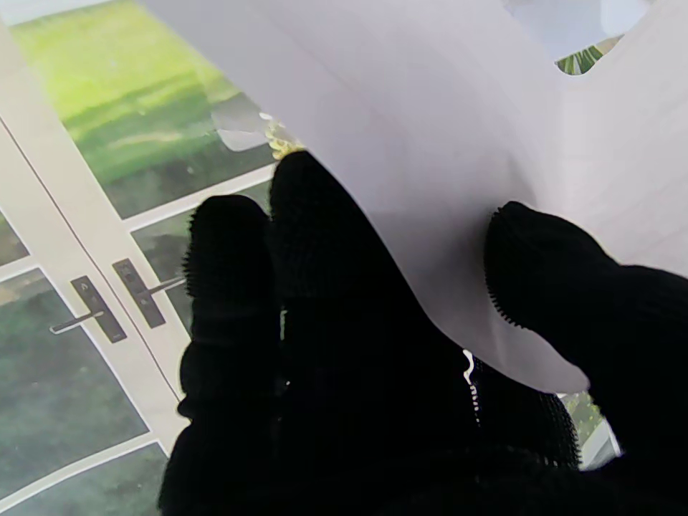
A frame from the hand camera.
<question>farther from camera: the point at (299, 255) or the point at (237, 143)? Use a full sentence.</question>
<answer>Of the point at (299, 255) and the point at (237, 143), the camera is farther from the point at (237, 143).</answer>
<question>Estimate the distance from the camera to the point at (545, 278). I need it in centimetres. Round it. Use a full sentence.</question>
<answer>The distance between the lens and the point at (545, 278) is 7 centimeters.</answer>
<question>I'm trying to figure out how much farther back the point at (588, 51) is than the point at (11, 33). Any idea? I need it in centimetres. Round it. Use a full sentence.</question>
<answer>With the point at (11, 33) set to zero depth, the point at (588, 51) sits at 9 centimeters.</answer>
<question>Out of the point at (464, 289) and the point at (175, 239), which one is the farther away? Use a full sentence.</question>
<answer>Between the point at (464, 289) and the point at (175, 239), the one lying at greater depth is the point at (175, 239).</answer>
<question>Not the pixel distance, the real one: how far is the point at (464, 289) from the point at (588, 51)? I need it in centimetres. Round it. Use a full sentence.</question>
<answer>The Euclidean distance from the point at (464, 289) to the point at (588, 51) measures 51 centimeters.</answer>
